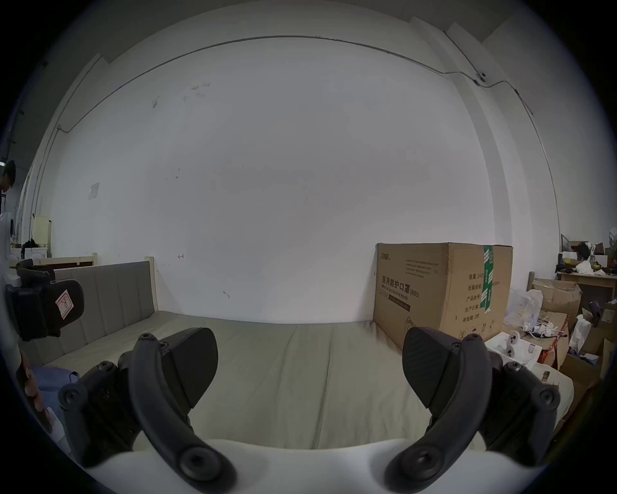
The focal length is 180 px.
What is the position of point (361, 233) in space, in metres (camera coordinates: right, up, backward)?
(0.325, 0.083, -1.079)

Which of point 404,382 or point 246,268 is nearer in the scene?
point 404,382

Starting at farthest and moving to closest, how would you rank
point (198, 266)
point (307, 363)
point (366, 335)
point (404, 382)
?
point (198, 266) > point (366, 335) > point (307, 363) > point (404, 382)

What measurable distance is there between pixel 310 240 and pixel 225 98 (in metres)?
1.300

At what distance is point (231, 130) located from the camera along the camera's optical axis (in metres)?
1.025

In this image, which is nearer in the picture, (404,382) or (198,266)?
(404,382)

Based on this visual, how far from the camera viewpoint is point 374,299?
1087 mm

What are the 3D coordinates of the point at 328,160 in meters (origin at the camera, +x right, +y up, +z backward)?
(0.129, 0.542, -1.062)

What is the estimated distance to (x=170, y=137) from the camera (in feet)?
3.260

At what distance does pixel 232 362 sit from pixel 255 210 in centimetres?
81.2

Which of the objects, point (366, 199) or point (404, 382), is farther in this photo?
point (366, 199)

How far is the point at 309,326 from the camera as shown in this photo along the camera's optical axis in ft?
3.286

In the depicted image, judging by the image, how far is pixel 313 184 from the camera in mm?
1059

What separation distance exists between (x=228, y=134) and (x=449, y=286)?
1.472 m

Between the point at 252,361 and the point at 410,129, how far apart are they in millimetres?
1765

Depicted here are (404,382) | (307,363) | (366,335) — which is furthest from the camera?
(366,335)

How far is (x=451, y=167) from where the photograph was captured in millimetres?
1089

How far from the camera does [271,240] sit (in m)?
1.048

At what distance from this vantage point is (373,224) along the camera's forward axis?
1081mm

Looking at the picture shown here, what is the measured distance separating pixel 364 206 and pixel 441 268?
65.0cm

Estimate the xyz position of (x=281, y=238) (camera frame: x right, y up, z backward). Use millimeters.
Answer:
(-157, 53, -1051)

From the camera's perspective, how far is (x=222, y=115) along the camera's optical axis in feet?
3.342

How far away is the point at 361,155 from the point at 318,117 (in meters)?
0.401
